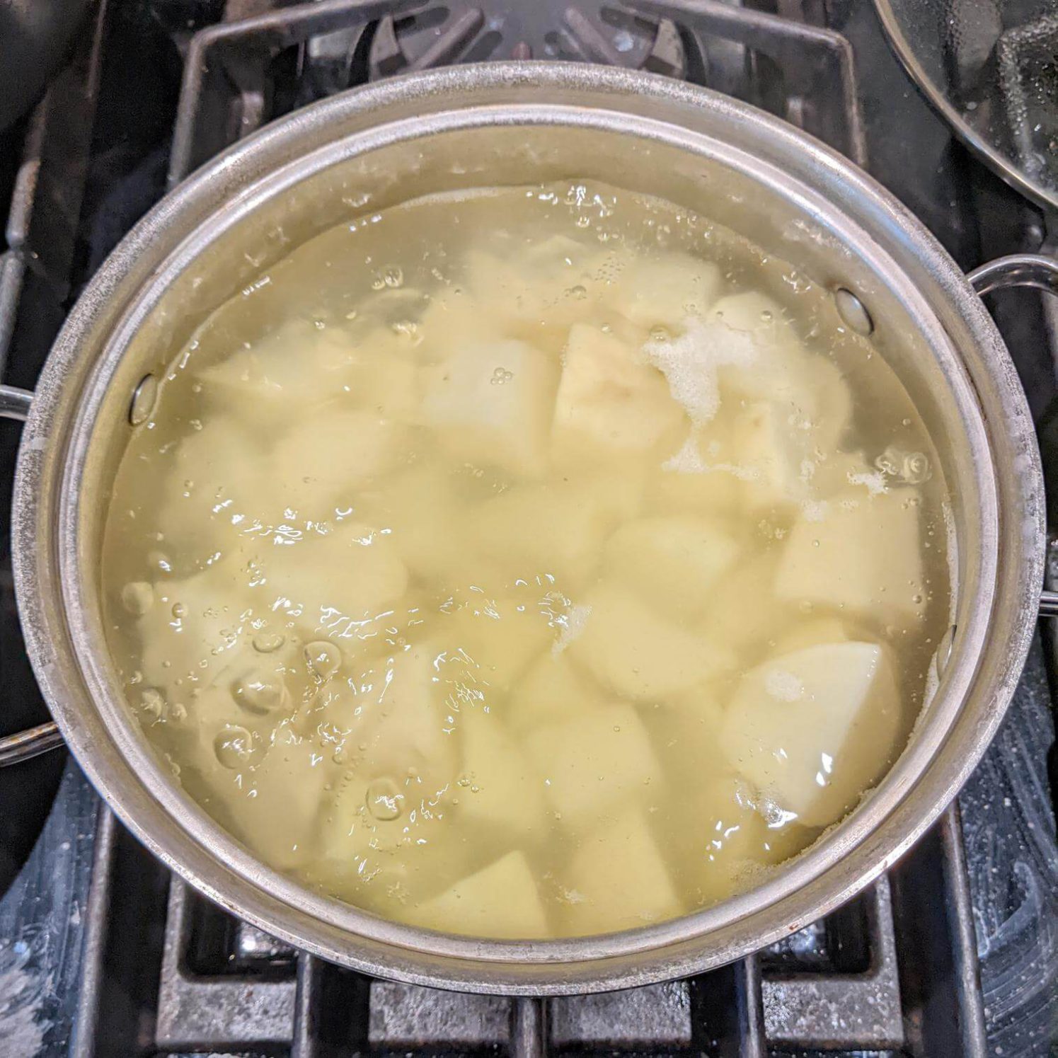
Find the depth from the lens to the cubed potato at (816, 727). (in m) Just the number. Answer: 0.351
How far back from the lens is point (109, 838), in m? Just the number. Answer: 0.357
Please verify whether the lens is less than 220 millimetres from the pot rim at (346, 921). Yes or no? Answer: No
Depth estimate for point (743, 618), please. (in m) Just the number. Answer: 0.363
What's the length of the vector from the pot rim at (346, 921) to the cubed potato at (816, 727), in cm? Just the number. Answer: 13.1
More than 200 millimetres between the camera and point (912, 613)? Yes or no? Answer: Yes
